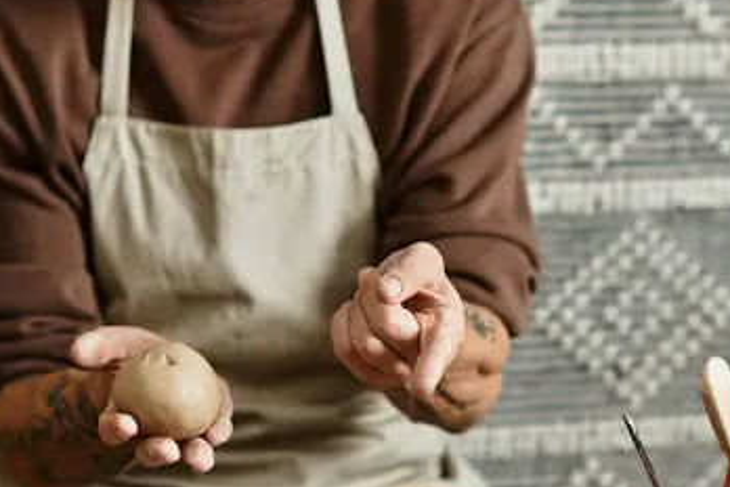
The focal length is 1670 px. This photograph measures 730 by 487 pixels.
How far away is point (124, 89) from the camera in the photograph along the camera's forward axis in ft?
6.02

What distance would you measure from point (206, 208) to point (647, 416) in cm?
79

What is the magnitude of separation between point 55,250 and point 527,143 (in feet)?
2.26

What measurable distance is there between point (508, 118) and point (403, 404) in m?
0.37

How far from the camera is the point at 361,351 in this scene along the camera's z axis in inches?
62.7

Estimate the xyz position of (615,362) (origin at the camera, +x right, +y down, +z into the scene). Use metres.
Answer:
(0.34, 0.16, 2.28)

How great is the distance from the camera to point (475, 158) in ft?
6.10

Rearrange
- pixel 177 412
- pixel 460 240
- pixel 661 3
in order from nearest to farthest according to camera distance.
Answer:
pixel 177 412
pixel 460 240
pixel 661 3

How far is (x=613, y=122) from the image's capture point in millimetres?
2230

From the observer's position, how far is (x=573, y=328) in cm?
225

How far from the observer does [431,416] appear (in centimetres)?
177

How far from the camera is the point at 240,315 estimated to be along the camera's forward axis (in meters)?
1.82

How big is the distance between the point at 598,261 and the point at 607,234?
4cm

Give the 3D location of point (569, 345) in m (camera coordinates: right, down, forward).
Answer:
(0.28, 0.14, 2.25)

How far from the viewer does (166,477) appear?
1817mm

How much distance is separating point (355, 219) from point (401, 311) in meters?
0.32

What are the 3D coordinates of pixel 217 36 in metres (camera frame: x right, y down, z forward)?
(-0.16, -0.23, 1.87)

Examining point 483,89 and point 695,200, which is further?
point 695,200

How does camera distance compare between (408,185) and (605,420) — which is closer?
(408,185)

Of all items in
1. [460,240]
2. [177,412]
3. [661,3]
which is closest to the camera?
[177,412]

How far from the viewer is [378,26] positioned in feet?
6.21

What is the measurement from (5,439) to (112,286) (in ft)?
0.68

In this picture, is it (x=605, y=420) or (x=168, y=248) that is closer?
(x=168, y=248)
